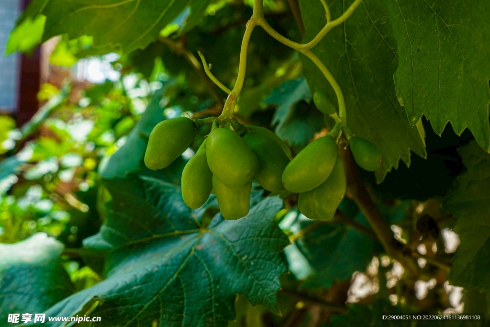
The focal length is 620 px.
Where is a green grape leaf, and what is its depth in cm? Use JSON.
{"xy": [137, 144], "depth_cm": 42.5}
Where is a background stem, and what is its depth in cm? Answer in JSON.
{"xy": [372, 211], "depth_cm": 33.7}
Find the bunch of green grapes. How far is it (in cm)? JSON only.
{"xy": [258, 164], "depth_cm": 23.7}
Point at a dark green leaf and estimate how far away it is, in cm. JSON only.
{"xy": [337, 249], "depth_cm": 42.0}
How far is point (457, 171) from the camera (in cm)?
33.6
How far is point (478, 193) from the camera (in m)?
0.324
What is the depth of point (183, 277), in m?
0.313
